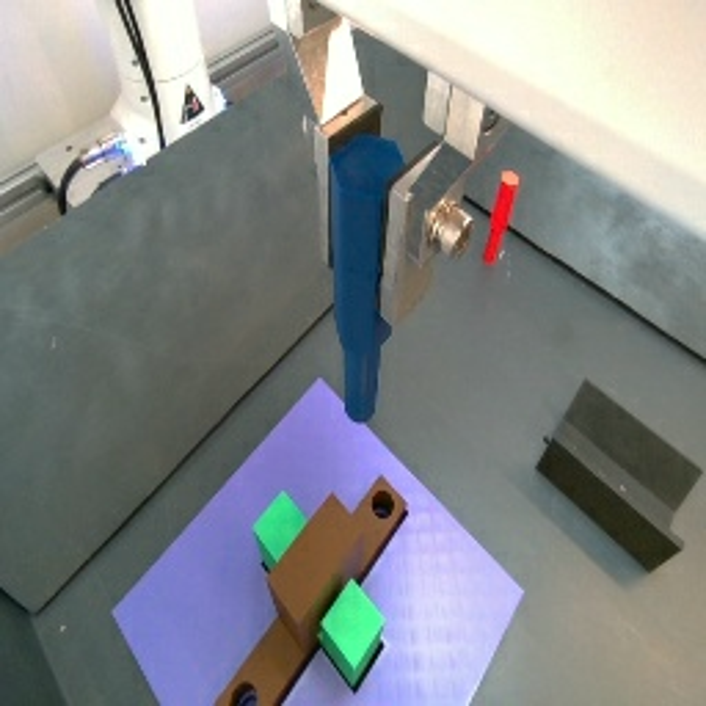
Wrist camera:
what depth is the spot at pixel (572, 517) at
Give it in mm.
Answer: 424mm
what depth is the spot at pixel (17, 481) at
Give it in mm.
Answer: 365mm
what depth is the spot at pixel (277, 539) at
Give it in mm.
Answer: 304mm
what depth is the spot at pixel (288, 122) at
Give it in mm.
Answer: 507mm
